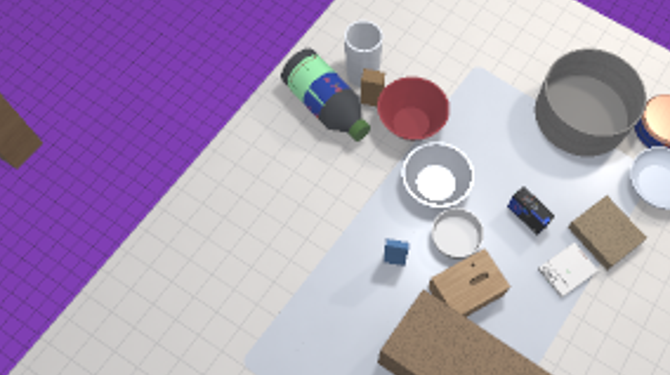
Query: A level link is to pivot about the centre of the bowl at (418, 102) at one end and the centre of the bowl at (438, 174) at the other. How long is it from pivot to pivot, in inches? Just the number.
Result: 4.0
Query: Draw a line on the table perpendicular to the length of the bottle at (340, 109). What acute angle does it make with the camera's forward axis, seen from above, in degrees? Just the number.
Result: 51
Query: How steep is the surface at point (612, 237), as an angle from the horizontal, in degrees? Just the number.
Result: 0
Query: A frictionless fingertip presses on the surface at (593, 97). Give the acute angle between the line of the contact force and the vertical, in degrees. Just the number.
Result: 0
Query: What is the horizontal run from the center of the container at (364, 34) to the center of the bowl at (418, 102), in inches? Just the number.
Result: 4.4
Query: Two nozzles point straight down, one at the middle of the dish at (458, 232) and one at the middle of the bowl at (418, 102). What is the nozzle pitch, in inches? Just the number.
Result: 7.4
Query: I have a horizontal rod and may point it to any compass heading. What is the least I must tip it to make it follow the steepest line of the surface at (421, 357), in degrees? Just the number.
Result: 1
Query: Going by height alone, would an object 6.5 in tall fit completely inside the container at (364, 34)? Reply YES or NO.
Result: NO
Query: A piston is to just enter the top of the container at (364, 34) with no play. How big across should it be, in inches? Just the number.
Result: 1.9
